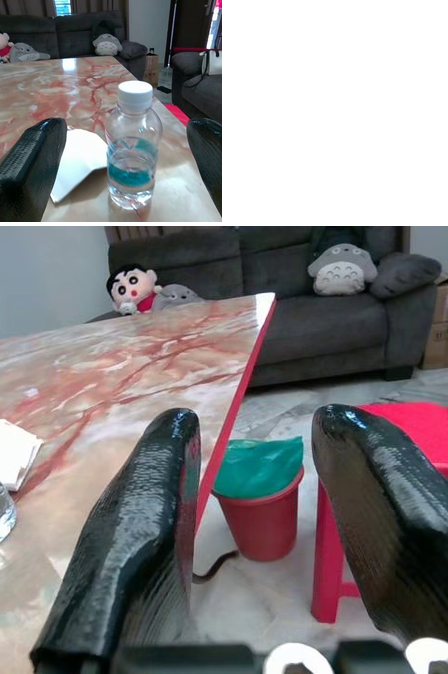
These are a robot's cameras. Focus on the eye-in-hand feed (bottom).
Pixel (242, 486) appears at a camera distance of 0.90 metres.
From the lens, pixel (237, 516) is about 0.94 metres away.
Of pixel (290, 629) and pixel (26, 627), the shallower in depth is pixel (26, 627).
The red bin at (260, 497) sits 0.89 metres from the camera.
